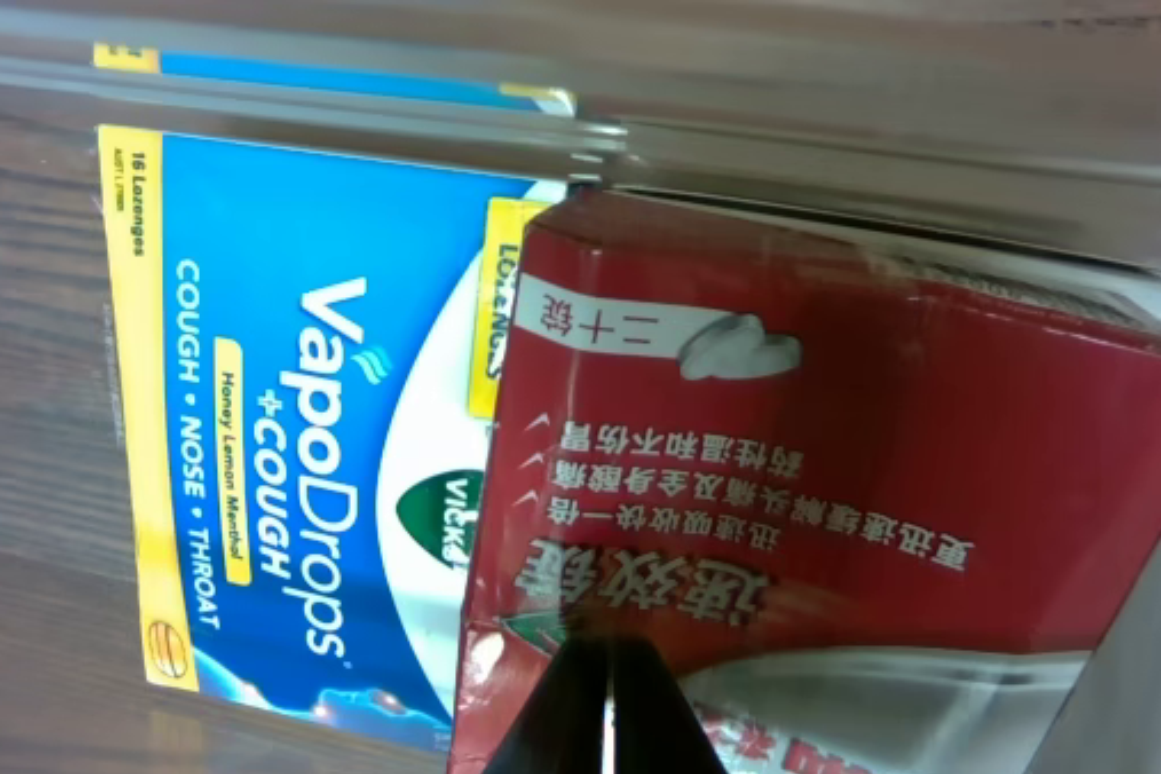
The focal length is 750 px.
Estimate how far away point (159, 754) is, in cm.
21.1
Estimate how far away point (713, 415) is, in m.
0.084
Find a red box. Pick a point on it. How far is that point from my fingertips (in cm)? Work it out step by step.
Where the fingertips would meet: pixel (594, 682), depth ≈ 9.5 cm
Red box: pixel (935, 479), depth ≈ 8.5 cm
Ahead = object depth - fingertip depth = 8.5 - 9.5 = -1.0 cm
Right of the fingertips ≈ 3.9 cm
Down from the fingertips ≈ -2.7 cm
Total distance = √(ahead² + right² + down²) = √((-1.0)² + 3.9² + (-2.7)²) = 4.8 cm
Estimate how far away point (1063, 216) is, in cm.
12.8
